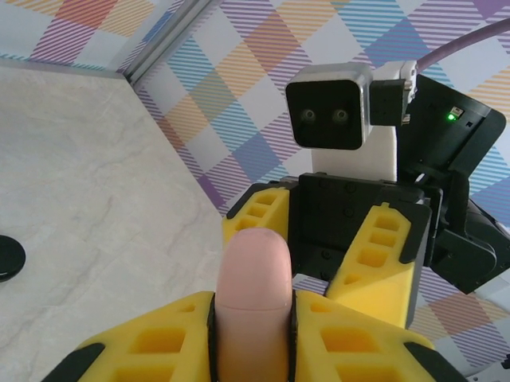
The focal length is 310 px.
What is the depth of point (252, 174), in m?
0.741
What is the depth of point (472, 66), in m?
0.537
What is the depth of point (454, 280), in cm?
24.5
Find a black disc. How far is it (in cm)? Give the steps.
Pixel: (13, 256)
Endpoints: (12, 239), (12, 277)
Size in pixels = 277 - 239 = 38 px
Actual size ≈ 4.0 cm
Depth = focal length * actual size / size in pixels = 310 * 4.0 / 38 = 32.6 cm
